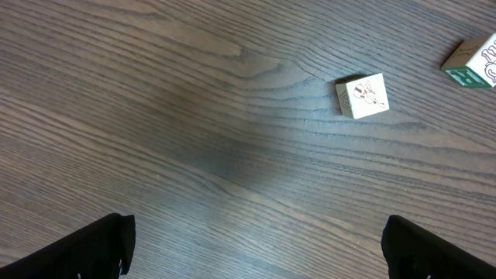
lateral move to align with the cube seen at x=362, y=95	3.6 in right
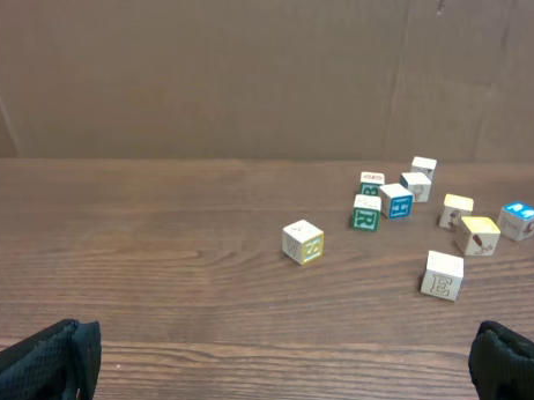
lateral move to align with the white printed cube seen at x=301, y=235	1.2 in right
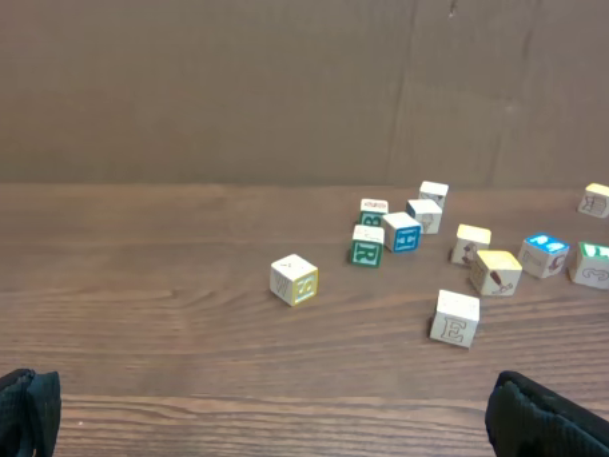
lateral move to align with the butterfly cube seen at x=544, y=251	10.8 in right
